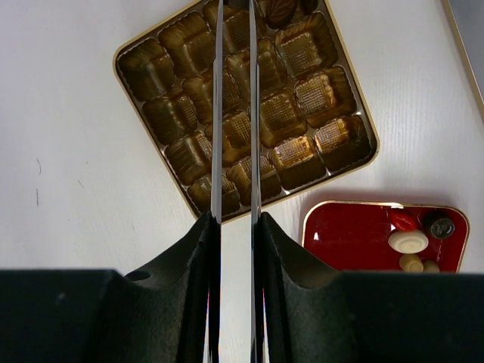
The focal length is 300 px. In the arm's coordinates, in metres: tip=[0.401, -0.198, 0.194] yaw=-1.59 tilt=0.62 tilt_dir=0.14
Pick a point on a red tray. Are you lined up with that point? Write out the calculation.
Red tray: at (346, 234)
Going straight down, the gripper lands at: (253, 164)
Offset right in the image: about 0.103 m
Offset up in the image: about -0.085 m
Image right, in the arm's axes = (cos(yaw), sin(yaw)) = (cos(-1.59), sin(-1.59)) = (-0.019, -1.000)
Image up, in the arm's axes = (-sin(yaw), cos(yaw)) = (1.000, -0.019)
Move = offset right * image right + offset up * image up = 0.103 * (-0.019, -1.000) + (-0.085) * (1.000, -0.019) = (-0.087, -0.101) m
Goal = tip + move = (0.401, -0.198) + (-0.087, -0.101) = (0.314, -0.299) m
Distance to move = sqrt((-0.087)^2 + (-0.101)^2) = 0.133 m
Lined up (within 0.02 m)? 0.133 >= 0.02, so no
